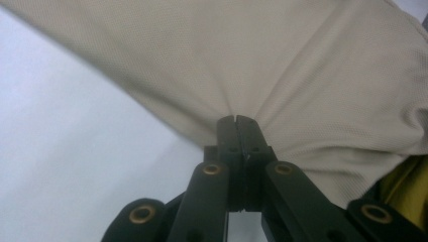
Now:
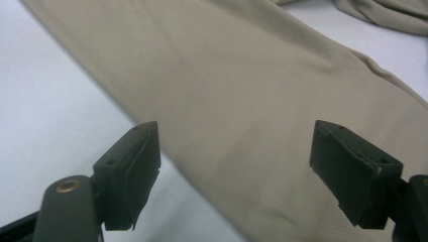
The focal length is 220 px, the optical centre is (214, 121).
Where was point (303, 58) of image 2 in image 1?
out of view
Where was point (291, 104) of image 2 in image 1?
[243, 34]
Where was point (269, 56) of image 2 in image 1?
out of view
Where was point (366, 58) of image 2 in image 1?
out of view
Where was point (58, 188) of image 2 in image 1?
on the gripper
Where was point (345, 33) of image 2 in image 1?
out of view
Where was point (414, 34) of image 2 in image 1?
out of view
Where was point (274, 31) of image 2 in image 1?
out of view
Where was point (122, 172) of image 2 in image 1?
on the gripper
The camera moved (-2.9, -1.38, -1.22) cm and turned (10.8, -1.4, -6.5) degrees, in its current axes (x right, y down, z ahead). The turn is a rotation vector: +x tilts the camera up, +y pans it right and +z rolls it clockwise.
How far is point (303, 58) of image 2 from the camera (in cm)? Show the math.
Match in image 1: out of view, so can't triangulate
Estimated depth ≈ 18.3 cm
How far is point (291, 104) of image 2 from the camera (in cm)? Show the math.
Match in image 1: (243, 34)
Lens distortion: small
Corrected for the turn = (243, 34) rotated by (-10.8, 1.4, 6.5) degrees = (254, 83)
Shift in x = 254 − 291 = -37 px
Pixels from centre = 254 − 214 = 40 px
Depth = (focal length × move right − pixels from centre × move ahead) ÷ shift = (220 × (-2.9) − 40 × (-1.22)) ÷ (-37) = (-638 − (-48.8)) ÷ (-37) = -589.2 ÷ (-37) = 15.9 cm
